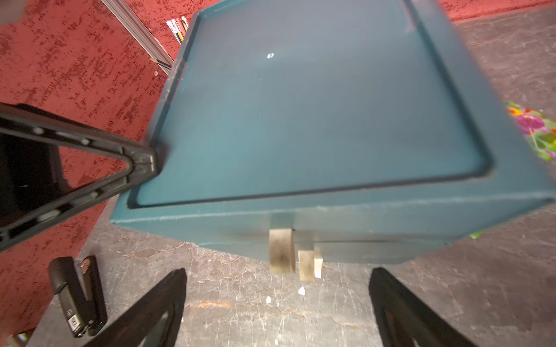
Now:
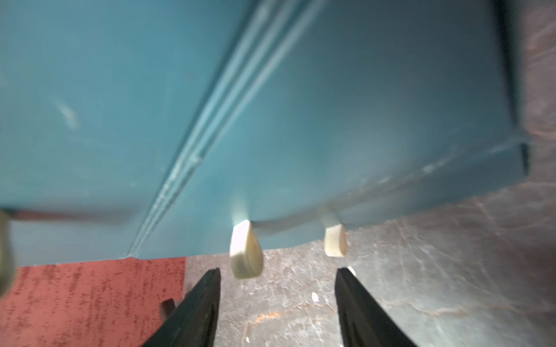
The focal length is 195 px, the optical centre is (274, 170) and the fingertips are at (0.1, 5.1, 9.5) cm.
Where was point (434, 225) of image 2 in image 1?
[358, 281]
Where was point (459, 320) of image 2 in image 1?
[353, 330]
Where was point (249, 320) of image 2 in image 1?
[190, 303]
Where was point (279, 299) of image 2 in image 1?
[232, 293]
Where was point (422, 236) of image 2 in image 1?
[350, 284]
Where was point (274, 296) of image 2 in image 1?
[227, 290]
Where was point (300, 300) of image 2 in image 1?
[254, 298]
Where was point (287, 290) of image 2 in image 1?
[244, 289]
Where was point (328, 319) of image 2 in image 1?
[275, 316]
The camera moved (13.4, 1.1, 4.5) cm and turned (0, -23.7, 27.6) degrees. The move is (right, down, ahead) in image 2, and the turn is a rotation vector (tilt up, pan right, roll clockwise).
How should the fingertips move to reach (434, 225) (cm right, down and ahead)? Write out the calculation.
In image 1: (358, 281)
Lens distortion: small
Without the rotation = (358, 281) rotated by (0, 23.7, -27.6) degrees = (551, 230)
Disparity in x = 551 - 434 = 117 px
Pixels from centre = 551 - 274 = 277 px
Depth = (focal length · move right - pixels from centre · move ahead) / disparity = (195 · 13.4 - 277 · 4.5) / 117 = (2613 - 1246.5) / 117 = 1366.5 / 117 = 11.7 cm
Right of the camera ≈ 9.6 cm
Down from the camera ≈ 3.1 cm
Offset = (right, down, depth) - fingertips = (9.6, 3.1, 11.7) - (0.1, 5.1, 9.5) = (9.5, -2.0, 2.2) cm
Is that point where the fingertips would close? no
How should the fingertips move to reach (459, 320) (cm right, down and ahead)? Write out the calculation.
In image 1: (353, 330)
Lens distortion: small, but non-square pixels can throw off triangulation
Depth by eye ≈ 11.0 cm
Right of the camera ≈ 10.5 cm
Down from the camera ≈ 7.9 cm
Offset = (right, down, depth) - fingertips = (10.5, 7.9, 11.0) - (0.1, 5.1, 9.5) = (10.4, 2.8, 1.5) cm
Is that point where the fingertips would close? no
